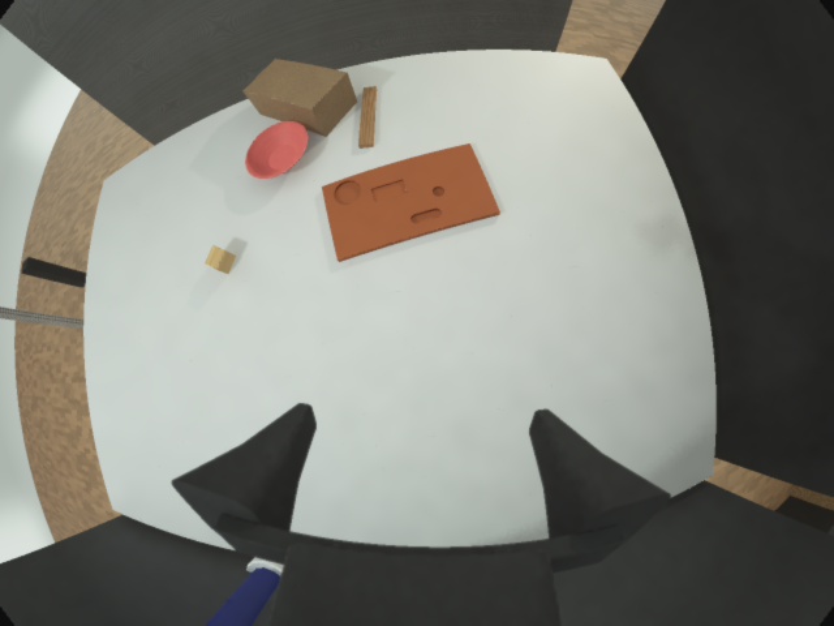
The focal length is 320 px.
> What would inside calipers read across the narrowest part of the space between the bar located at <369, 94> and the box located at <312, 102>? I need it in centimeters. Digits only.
1
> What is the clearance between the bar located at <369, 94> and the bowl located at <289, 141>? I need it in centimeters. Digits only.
7
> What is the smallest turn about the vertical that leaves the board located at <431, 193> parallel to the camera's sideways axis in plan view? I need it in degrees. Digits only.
16
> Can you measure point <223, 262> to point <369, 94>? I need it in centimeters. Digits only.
33
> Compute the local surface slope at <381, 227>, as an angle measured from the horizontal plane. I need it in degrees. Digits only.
0
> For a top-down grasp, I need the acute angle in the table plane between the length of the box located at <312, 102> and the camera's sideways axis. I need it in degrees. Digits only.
31
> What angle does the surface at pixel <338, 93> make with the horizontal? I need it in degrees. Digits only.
89
